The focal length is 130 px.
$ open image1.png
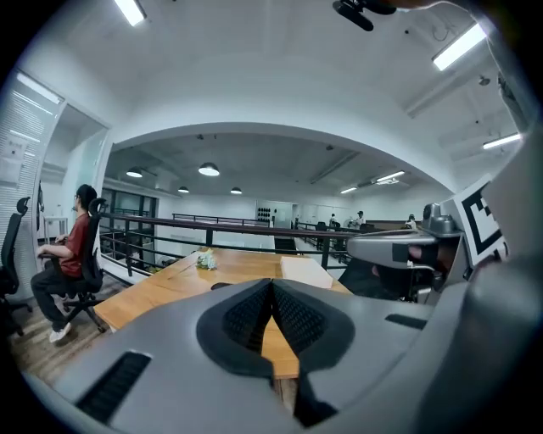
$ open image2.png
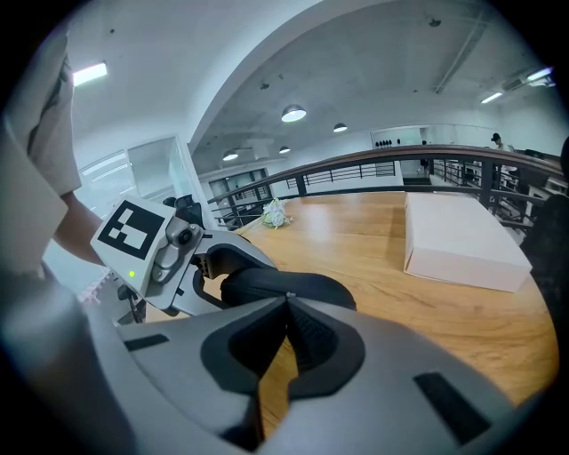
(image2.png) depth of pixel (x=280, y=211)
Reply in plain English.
Looking through the camera, pixel (x=280, y=211) is about 0.5 metres away.
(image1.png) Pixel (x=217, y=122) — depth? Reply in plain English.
The camera sees pixel (x=217, y=122) at a depth of 1.2 metres.
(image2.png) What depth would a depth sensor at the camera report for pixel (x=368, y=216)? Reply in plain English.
Relative to the camera, pixel (x=368, y=216) sits at a depth of 0.4 metres.
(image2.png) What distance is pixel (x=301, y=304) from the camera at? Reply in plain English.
Looking through the camera, pixel (x=301, y=304) is about 0.1 metres away.
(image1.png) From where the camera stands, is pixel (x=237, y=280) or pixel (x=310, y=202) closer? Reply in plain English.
Weighing pixel (x=237, y=280) against pixel (x=310, y=202) for camera distance, the nearer is pixel (x=237, y=280).
